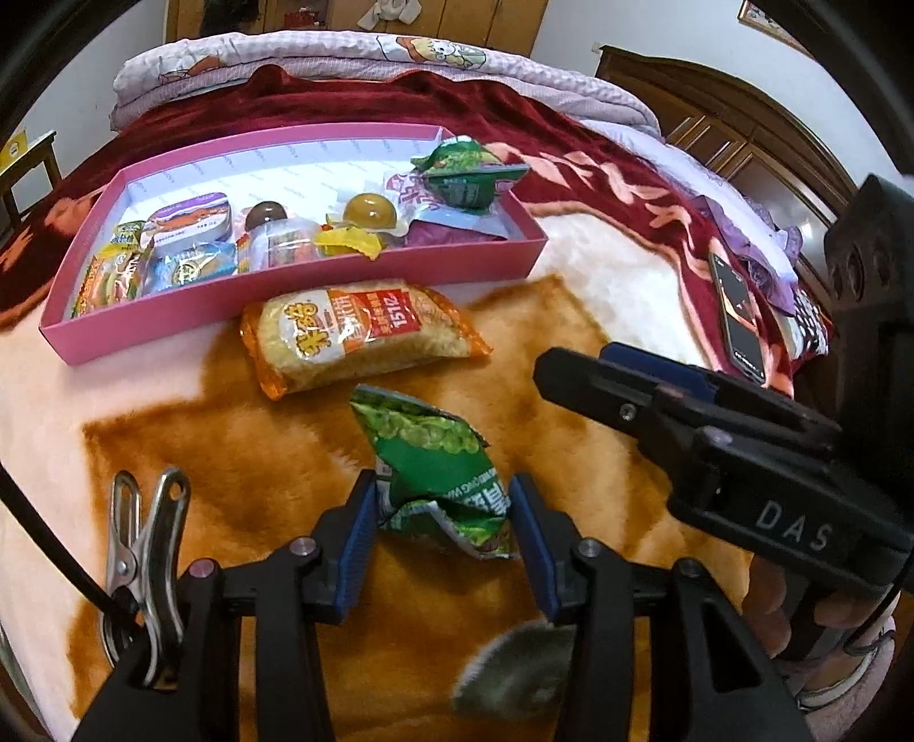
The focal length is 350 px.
Q1. Where along the depth axis is the blanket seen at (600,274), counting from the camera? Tell me briefly.
A1. 232 mm, roughly.

Q2. For a two-finger grasp, how wide is the orange rice-cracker bag? Answer in a sentence.
A2. My estimate is 40 mm.

Q3. Report the depth value at the orange rice-cracker bag. Tell me briefly.
A3. Approximately 130 mm.

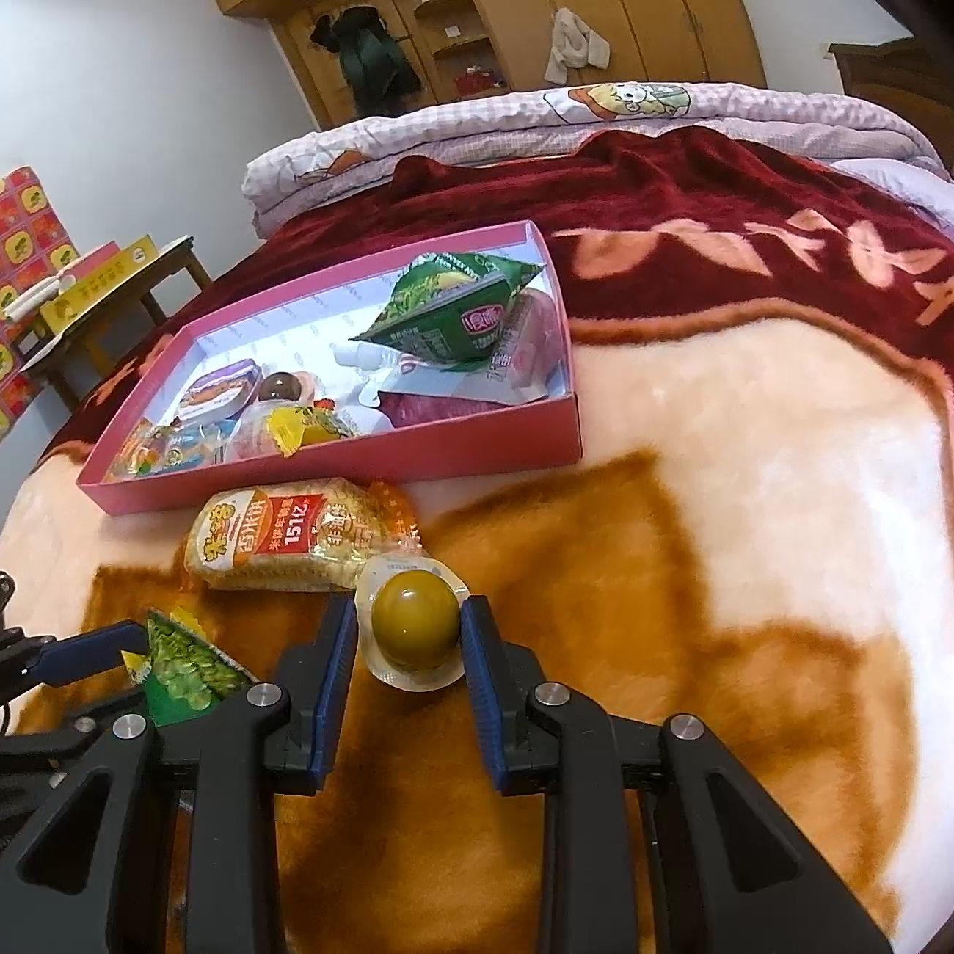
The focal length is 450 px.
Q4. Where along the depth axis is the round olive-brown jelly cup, counting from the camera? Tell me briefly.
A4. 118 mm, roughly.

Q5. For a two-finger grasp, how wide is the orange rice-cracker pack? Answer in a sentence.
A5. My estimate is 41 mm.

Q6. Report the depth value at the green pea packet. Tell me briefly.
A6. Approximately 118 mm.

